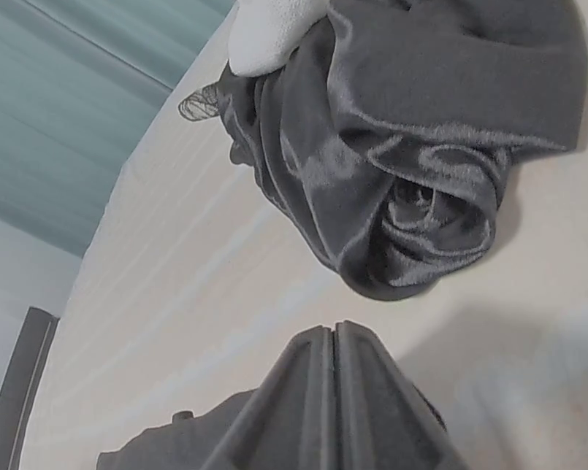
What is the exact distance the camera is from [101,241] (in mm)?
1049

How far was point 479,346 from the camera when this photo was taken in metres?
0.106

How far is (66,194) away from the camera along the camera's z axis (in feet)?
6.861

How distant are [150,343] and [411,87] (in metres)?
0.330

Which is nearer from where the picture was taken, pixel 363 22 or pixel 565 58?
pixel 565 58

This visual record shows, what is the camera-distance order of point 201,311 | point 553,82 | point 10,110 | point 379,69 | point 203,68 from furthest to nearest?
point 10,110 → point 203,68 → point 201,311 → point 379,69 → point 553,82

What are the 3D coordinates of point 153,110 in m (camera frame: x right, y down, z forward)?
(-0.678, -0.561, 1.675)

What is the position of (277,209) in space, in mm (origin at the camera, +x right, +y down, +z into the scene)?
(-11, -16, 241)

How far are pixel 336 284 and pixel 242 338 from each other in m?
0.077

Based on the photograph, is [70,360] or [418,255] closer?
[418,255]

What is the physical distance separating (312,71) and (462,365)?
0.435ft

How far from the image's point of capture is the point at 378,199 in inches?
4.96

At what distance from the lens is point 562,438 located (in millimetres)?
78

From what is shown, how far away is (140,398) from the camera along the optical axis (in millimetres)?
319

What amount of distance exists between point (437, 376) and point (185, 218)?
345mm

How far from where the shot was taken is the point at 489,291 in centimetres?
10.9

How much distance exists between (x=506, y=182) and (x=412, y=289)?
48 millimetres

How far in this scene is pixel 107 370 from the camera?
1.466 ft

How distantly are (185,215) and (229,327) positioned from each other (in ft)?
0.702

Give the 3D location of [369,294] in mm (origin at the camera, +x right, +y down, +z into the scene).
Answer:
(25, 21, 131)

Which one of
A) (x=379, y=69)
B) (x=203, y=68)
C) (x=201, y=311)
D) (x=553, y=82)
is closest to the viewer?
(x=553, y=82)

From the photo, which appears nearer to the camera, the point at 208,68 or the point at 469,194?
the point at 469,194

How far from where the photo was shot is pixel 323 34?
17.7cm
